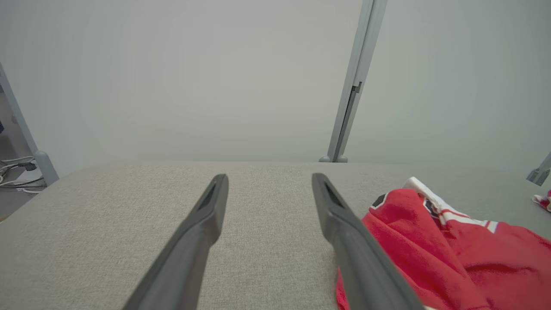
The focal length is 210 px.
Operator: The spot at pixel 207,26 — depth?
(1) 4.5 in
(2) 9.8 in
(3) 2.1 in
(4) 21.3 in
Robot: 4
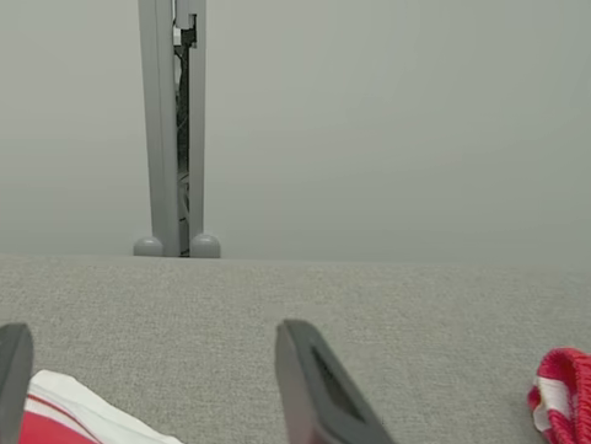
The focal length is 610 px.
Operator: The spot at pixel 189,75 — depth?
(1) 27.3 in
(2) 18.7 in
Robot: 1
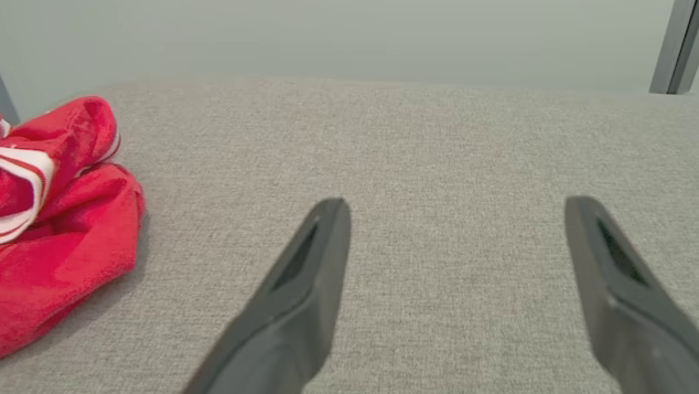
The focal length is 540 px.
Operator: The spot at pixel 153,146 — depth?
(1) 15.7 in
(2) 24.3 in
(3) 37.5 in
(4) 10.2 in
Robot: 1
